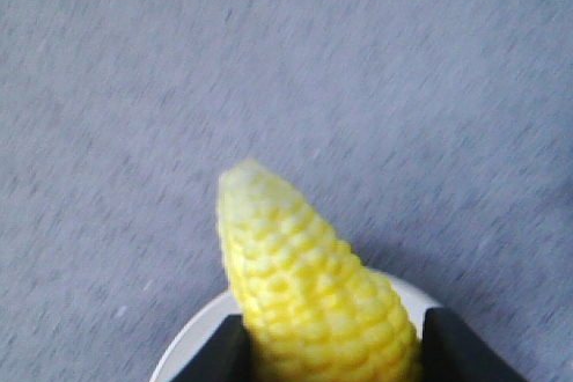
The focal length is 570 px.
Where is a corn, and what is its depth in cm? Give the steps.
Location: (336, 345)
Opposite edges: (253, 351), (408, 321)
Span in the image = √((408 − 253)² + (351 − 321)²) = 158 px
Physical span ≈ 3.1 cm
Depth = focal length × physical span ÷ span in the image = 570 × 3.1 ÷ 158 = 11.2 cm
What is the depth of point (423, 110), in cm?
38.0
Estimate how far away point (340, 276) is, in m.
0.111
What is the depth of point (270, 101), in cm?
38.9
